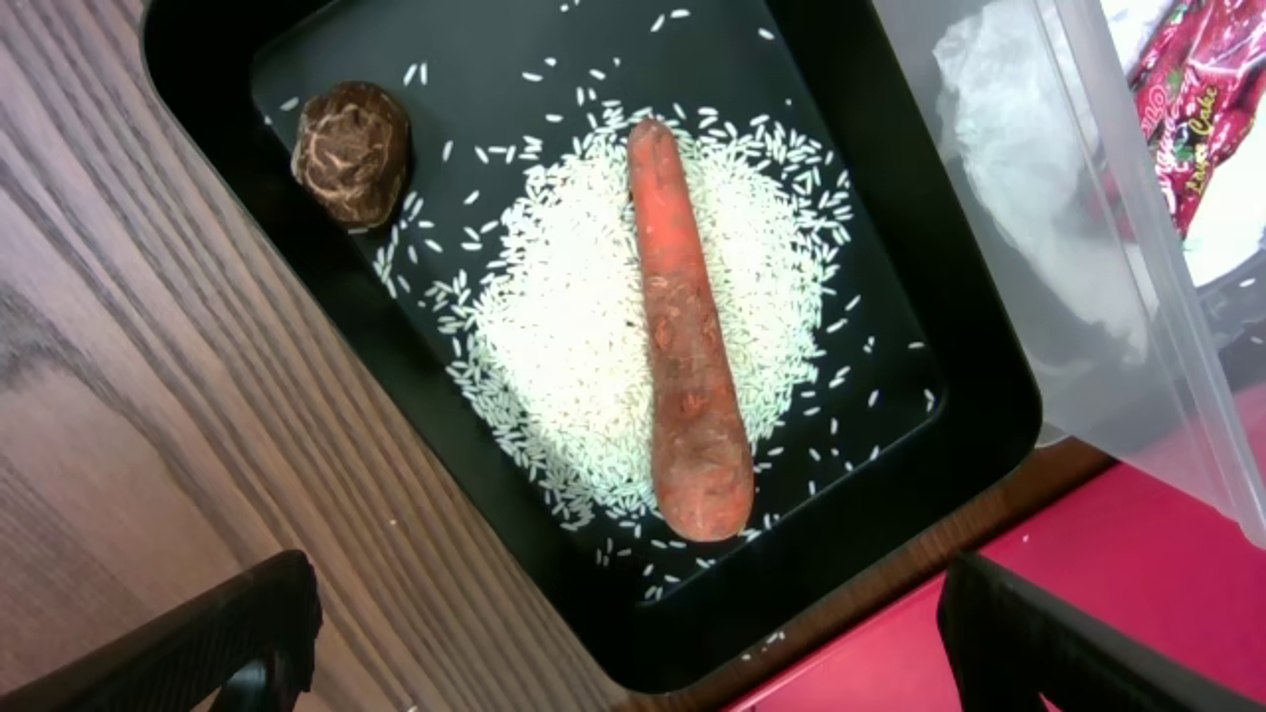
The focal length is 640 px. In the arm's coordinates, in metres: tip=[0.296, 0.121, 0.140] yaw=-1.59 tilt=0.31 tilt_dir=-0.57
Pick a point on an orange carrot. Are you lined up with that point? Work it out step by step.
Orange carrot: pixel (701, 451)
Spot straight below the gripper: (565, 372)
Gap right in the image ≈ 0.044 m
Gap up in the image ≈ -0.021 m
Image right, in the arm's axes = (cos(yaw), sin(yaw)) = (cos(-1.59), sin(-1.59)) = (-0.019, -1.000)
Image up, in the arm's axes = (-sin(yaw), cos(yaw)) = (1.000, -0.019)
Move = gap right × image right + gap up × image up = 0.044 × (-0.019, -1.000) + (-0.021) × (1.000, -0.019) = (-0.022, -0.044) m
New position = tip + move = (0.296, 0.121) + (-0.022, -0.044) = (0.274, 0.077) m
Length of the move = √((-0.022)² + (-0.044)²) = 0.049 m
Lined up (within 0.02 m)? 0.049 ≥ 0.02, so no
